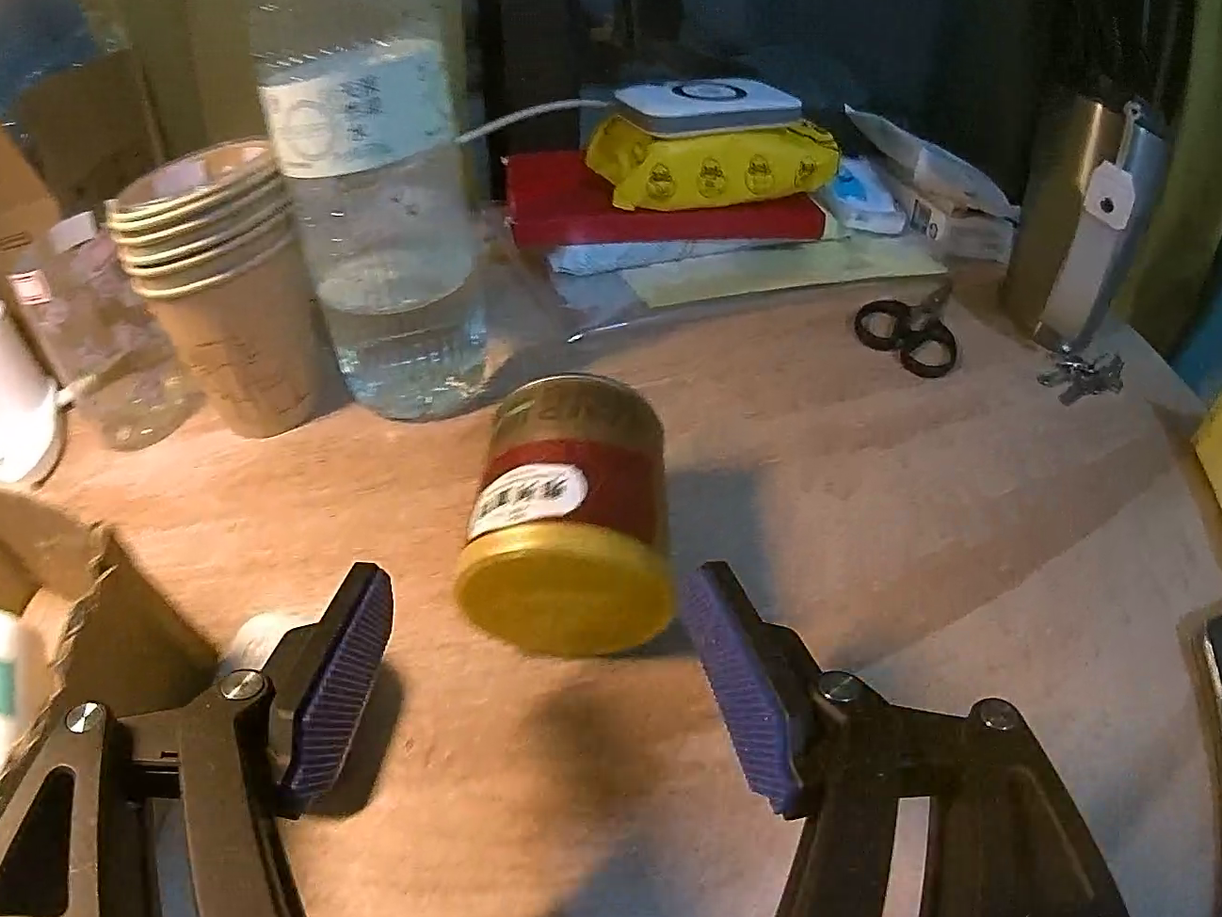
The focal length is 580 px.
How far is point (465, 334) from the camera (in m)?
0.222
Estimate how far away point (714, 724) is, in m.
0.139
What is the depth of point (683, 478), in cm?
20.3
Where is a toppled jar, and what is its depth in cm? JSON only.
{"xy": [568, 519], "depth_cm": 12.6}
